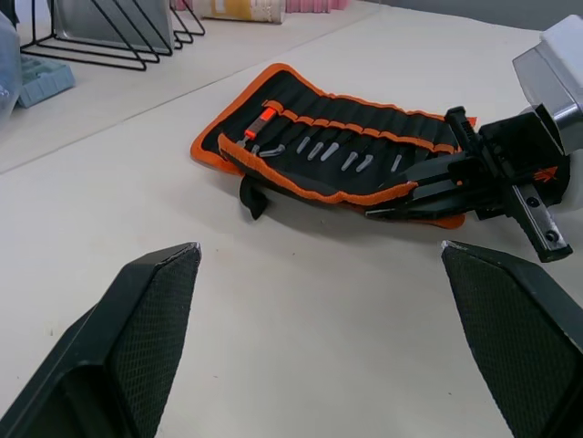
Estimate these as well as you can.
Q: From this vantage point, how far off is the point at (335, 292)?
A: approx. 19.8 cm
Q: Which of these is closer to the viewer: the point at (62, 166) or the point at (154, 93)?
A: the point at (62, 166)
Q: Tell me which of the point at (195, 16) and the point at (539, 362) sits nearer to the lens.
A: the point at (539, 362)
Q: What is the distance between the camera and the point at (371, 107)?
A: approx. 34.4 cm
